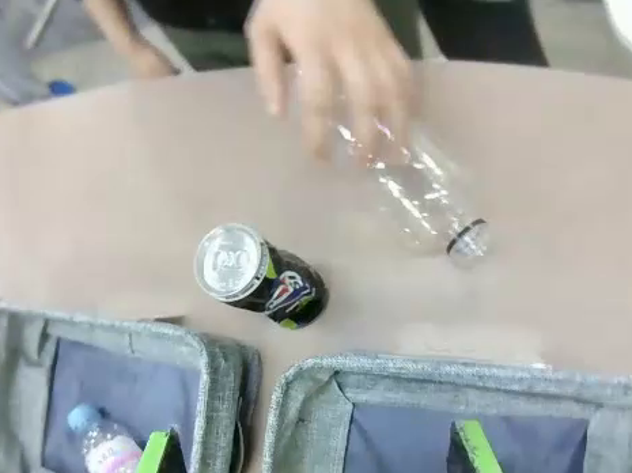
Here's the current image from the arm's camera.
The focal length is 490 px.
Question: From where this photo was taken, how far away is the black can? [inches]
Answer: Along the camera's viewing axis, the black can is 13.0 inches out.

Question: Tell me if the black can would slide into a 1 inch opening without touching the sides.
Answer: No.

